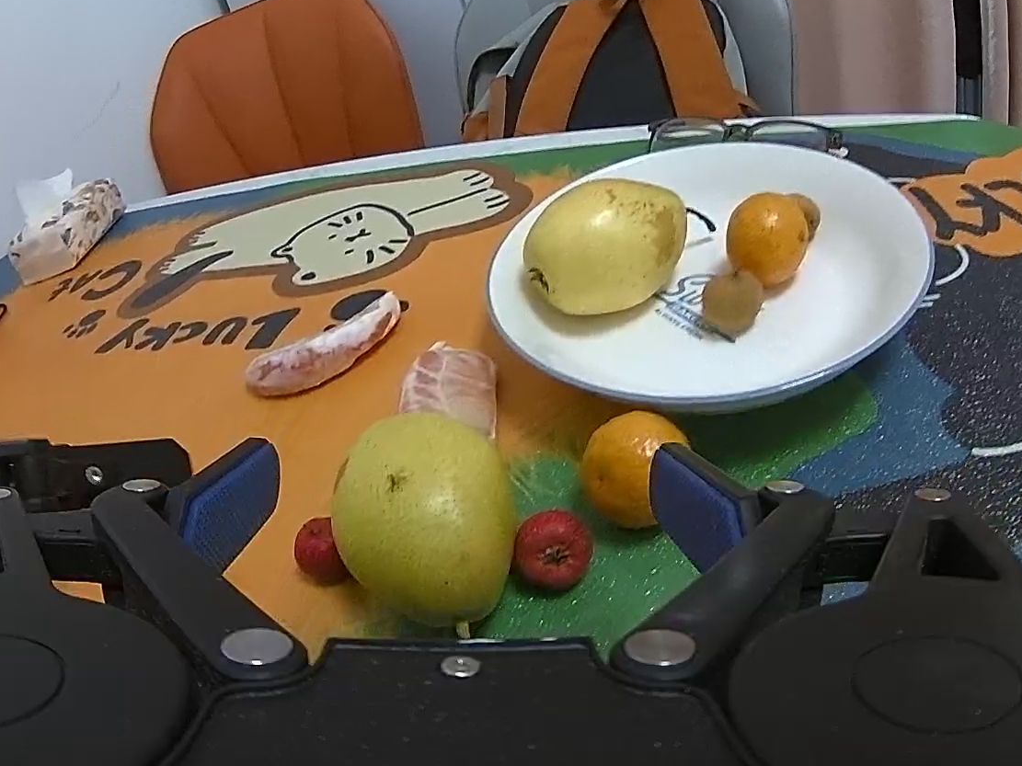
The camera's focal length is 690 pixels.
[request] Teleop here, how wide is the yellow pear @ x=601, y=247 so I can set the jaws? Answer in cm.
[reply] Around 7.5 cm
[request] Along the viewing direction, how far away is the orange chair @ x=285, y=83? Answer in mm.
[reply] Around 1164 mm
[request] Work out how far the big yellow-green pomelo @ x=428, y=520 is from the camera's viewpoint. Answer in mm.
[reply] Around 194 mm
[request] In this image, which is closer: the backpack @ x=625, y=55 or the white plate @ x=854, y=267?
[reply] The white plate
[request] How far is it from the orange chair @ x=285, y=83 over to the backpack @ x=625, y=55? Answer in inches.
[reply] Around 26.2 in
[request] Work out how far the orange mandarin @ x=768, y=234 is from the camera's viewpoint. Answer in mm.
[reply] Around 286 mm
